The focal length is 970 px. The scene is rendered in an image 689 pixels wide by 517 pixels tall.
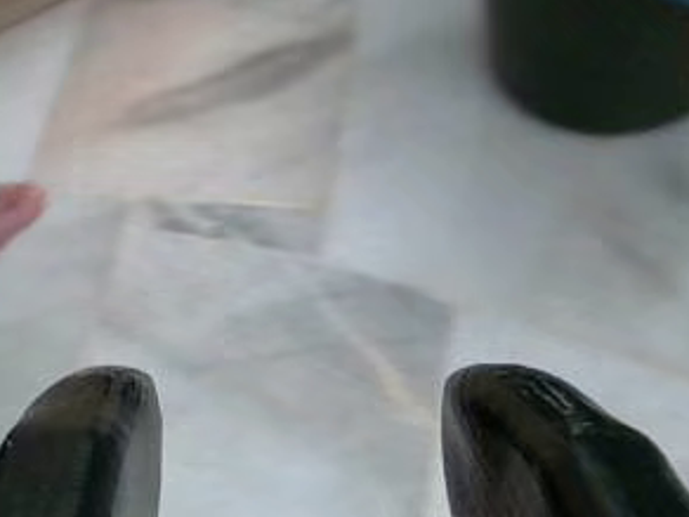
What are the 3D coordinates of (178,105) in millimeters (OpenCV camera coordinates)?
(-172, -157, 976)

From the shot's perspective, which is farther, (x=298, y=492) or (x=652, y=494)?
(x=298, y=492)

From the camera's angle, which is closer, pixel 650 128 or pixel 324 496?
pixel 324 496

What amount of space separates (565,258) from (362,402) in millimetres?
219

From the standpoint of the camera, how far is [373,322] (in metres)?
0.823

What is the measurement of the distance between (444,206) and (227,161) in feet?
0.700

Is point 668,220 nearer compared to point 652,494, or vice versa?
point 652,494

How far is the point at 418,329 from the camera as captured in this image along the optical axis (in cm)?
81.7

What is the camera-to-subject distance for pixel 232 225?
88.7 cm

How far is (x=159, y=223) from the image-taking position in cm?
89.9

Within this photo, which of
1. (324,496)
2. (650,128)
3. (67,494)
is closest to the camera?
(67,494)

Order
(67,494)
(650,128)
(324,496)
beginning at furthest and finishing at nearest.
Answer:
(650,128), (324,496), (67,494)

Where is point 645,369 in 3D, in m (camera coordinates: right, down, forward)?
(0.239, 0.090, 0.796)

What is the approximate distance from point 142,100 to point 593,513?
0.963 m

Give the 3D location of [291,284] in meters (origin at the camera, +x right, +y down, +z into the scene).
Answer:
(-0.049, 0.023, 0.849)

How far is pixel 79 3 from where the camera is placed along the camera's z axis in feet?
3.544

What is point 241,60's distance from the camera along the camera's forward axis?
0.996m

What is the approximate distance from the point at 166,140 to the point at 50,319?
0.717ft

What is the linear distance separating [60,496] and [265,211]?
831 millimetres

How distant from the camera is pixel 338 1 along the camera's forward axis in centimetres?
102.4

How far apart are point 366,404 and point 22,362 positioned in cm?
31.5

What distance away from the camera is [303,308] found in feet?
2.739

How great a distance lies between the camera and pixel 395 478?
0.748 meters
